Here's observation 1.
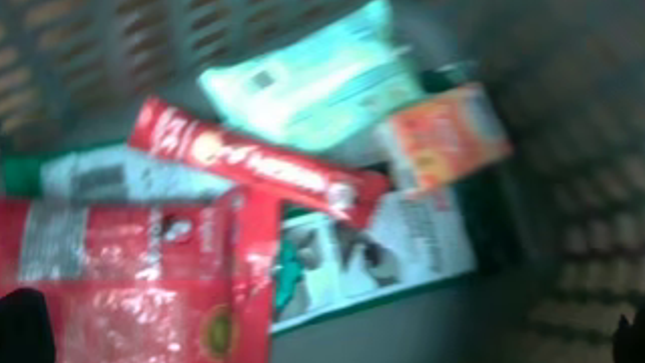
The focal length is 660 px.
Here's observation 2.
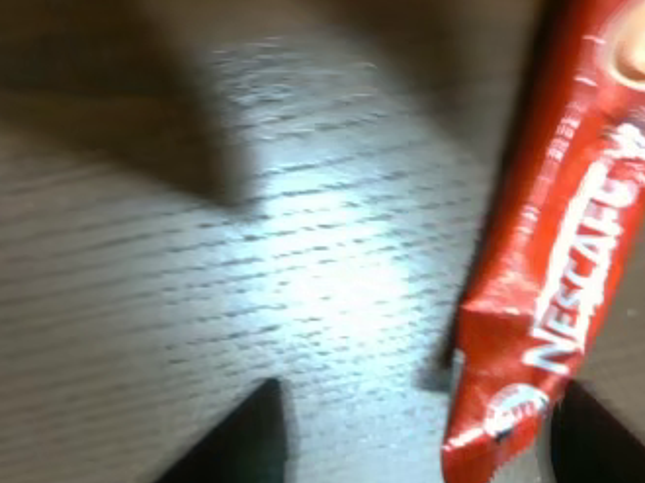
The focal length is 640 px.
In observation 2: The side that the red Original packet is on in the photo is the right.
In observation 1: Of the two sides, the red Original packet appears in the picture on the left.
